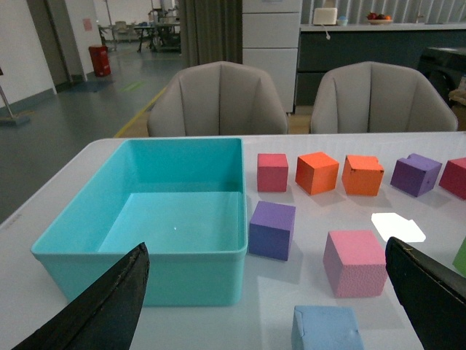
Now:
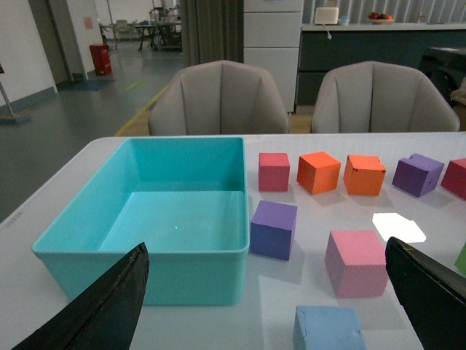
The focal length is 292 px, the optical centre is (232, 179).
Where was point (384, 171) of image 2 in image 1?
[382, 171]
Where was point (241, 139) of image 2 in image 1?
[240, 140]
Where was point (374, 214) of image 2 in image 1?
[373, 214]
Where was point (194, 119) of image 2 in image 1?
[193, 120]
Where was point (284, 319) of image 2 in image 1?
[282, 318]
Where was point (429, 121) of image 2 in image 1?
[428, 121]
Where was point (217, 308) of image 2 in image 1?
[216, 309]
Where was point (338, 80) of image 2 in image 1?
[337, 81]
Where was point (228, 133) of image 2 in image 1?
[227, 133]
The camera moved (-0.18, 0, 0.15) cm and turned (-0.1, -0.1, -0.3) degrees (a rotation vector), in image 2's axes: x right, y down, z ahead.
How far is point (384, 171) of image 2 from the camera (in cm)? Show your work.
Same point in image 1: (382, 171)
Lens distortion: small
With the camera's turn undone = (382, 171) rotated by (0.1, 0.1, 0.3) degrees = (383, 171)
Parallax in x = 383 − 384 = -1 px, too small to triangulate
Estimated depth ≈ 53.1 cm
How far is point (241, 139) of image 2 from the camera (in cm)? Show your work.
Same point in image 1: (240, 140)
Lens distortion: small
With the camera's turn undone = (240, 140) rotated by (0.1, 0.1, 0.3) degrees = (241, 140)
Parallax in y = 140 − 139 = 1 px, too small to triangulate
Estimated depth ≈ 55.5 cm
